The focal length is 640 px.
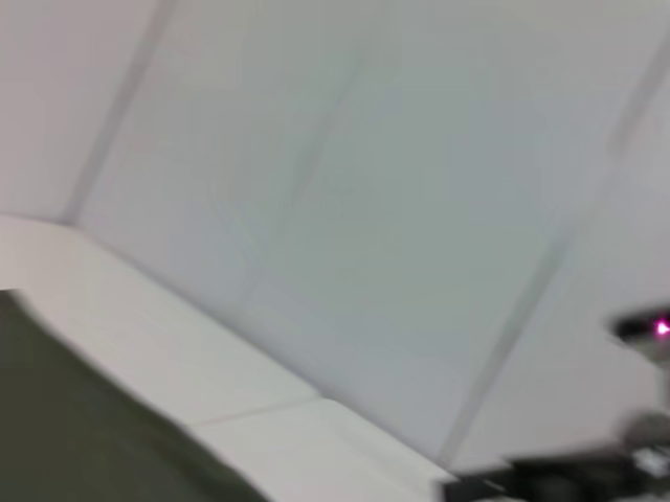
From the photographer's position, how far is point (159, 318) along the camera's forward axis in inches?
35.01

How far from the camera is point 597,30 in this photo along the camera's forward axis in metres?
0.804

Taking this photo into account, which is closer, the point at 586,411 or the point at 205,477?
the point at 205,477

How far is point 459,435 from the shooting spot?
0.809m

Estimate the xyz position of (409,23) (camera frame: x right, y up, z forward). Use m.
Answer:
(0.118, 0.337, 0.932)

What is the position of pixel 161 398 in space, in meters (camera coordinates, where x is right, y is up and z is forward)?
(-0.169, -0.147, 0.651)

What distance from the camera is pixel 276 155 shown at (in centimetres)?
99.8

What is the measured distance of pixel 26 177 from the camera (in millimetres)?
1051

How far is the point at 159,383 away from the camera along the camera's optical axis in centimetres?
68.4

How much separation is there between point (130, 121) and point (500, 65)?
636 millimetres

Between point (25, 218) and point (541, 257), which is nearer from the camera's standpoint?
point (541, 257)

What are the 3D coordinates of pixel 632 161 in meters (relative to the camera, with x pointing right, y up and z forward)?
(0.357, 0.110, 0.755)

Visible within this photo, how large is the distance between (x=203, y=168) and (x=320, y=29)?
291 millimetres

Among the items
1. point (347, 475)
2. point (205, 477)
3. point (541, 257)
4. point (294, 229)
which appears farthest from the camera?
point (294, 229)

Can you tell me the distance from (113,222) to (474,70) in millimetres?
650

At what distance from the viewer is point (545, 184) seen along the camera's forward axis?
2.621 feet

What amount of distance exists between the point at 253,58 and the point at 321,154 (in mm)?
218

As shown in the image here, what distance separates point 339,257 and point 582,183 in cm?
33.6

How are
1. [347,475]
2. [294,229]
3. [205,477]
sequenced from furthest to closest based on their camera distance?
1. [294,229]
2. [347,475]
3. [205,477]

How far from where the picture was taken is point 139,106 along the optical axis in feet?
3.683

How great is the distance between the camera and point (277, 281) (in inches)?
37.90

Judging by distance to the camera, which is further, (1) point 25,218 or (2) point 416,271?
(1) point 25,218

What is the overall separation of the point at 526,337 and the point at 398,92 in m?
0.389
